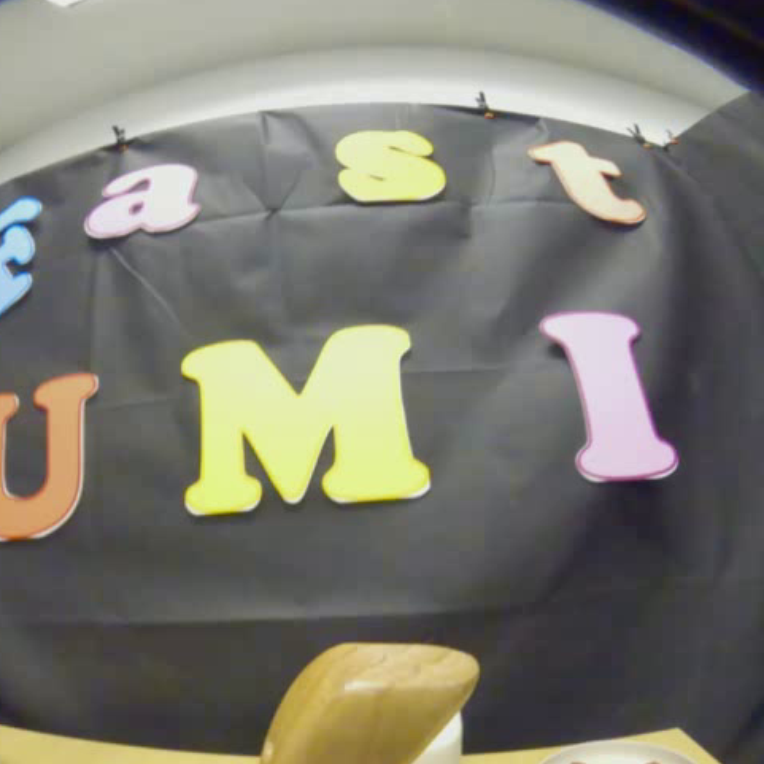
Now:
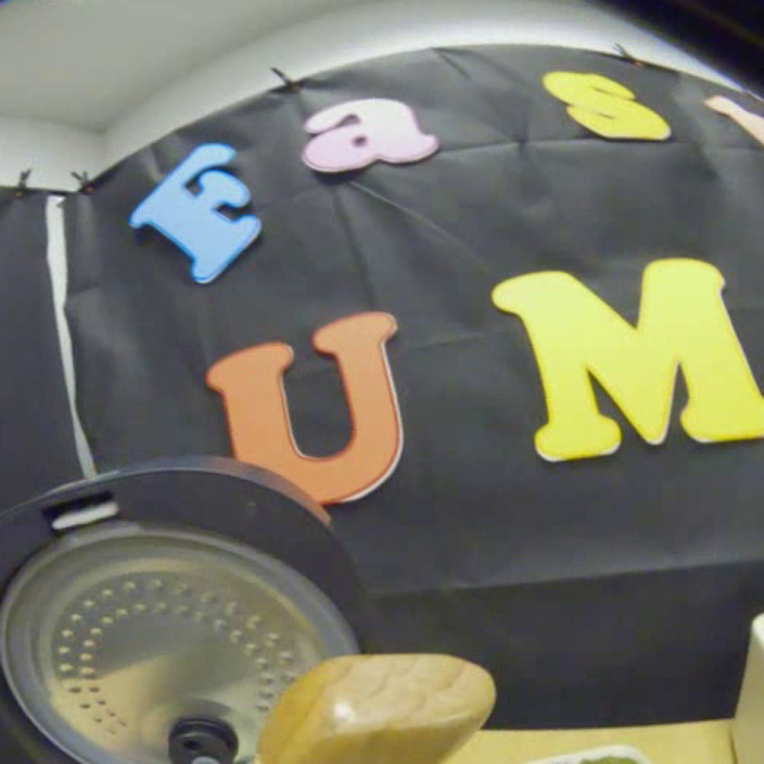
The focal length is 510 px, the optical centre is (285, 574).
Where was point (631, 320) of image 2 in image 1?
[297, 386]
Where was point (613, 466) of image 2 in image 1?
[256, 521]
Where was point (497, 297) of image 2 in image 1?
[185, 364]
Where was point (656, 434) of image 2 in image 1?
[295, 494]
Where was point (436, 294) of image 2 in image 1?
[138, 358]
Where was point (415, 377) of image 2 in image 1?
[102, 433]
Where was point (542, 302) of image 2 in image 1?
[220, 370]
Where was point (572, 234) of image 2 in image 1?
[273, 304]
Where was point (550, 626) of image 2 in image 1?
[187, 657]
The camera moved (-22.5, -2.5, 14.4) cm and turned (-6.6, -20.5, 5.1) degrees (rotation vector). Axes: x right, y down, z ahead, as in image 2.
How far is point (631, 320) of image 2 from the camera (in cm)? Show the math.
Same point in image 1: (297, 386)
Lens distortion: too large to triangulate
Estimated depth ≈ 48.9 cm
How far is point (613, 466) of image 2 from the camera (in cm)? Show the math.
Same point in image 1: (256, 521)
Lens distortion: too large to triangulate
Estimated depth ≈ 55.6 cm
